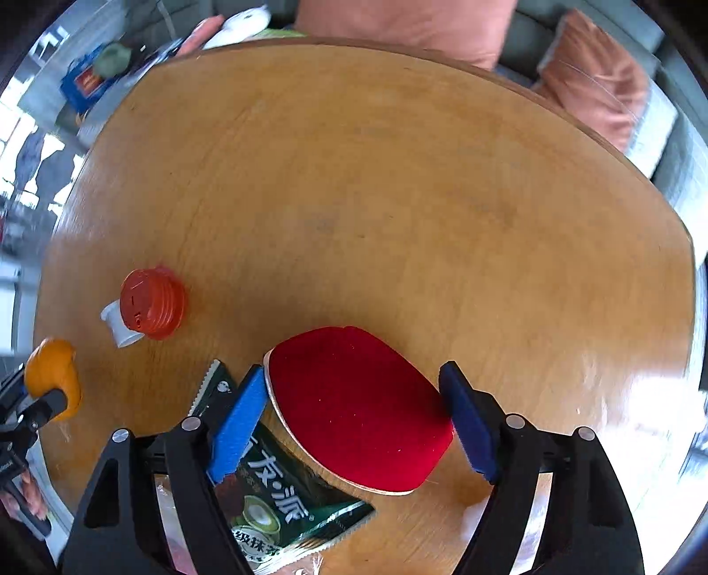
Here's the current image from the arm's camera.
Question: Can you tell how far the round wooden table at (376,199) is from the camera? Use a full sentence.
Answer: From the viewpoint of this photo, the round wooden table at (376,199) is 119 mm away.

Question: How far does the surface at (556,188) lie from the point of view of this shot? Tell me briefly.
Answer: The depth at the surface at (556,188) is 113 mm.

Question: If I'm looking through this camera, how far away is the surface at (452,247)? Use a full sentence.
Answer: From the viewpoint of this photo, the surface at (452,247) is 113 mm away.

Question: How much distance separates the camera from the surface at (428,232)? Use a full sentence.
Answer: The distance from the camera to the surface at (428,232) is 115 mm.

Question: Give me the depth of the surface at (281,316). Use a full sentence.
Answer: From where the picture was taken, the surface at (281,316) is about 115 mm away.

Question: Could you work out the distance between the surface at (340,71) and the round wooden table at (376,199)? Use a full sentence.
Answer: The surface at (340,71) and the round wooden table at (376,199) sit about 107 mm from each other.

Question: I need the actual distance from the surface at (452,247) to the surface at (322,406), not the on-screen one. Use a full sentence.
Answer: The distance separating the surface at (452,247) and the surface at (322,406) is roughly 85 mm.

